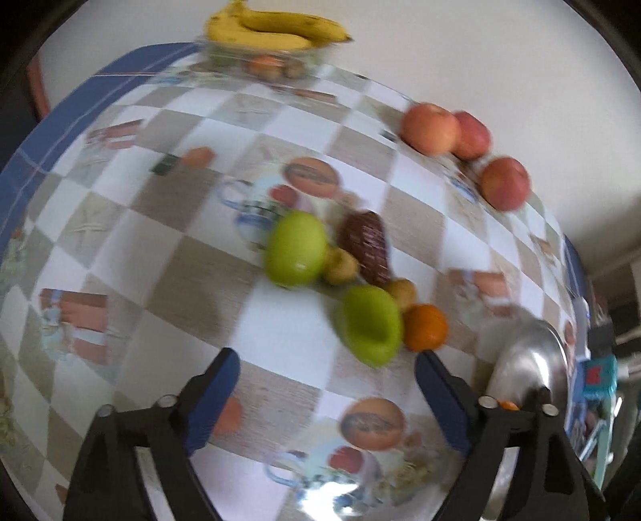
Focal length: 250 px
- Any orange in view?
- Yes
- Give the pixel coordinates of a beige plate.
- I don't see any beige plate in this image.
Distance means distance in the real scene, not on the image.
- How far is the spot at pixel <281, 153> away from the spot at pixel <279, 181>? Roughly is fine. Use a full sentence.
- The vector from the spot at pixel <281, 153> to the spot at pixel <279, 181> has a length of 3 cm.
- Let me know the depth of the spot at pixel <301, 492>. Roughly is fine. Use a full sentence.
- The camera is separated from the spot at pixel <301, 492> by 12 cm.
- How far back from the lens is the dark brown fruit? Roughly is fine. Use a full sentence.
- The scene depth at the dark brown fruit is 16 cm.
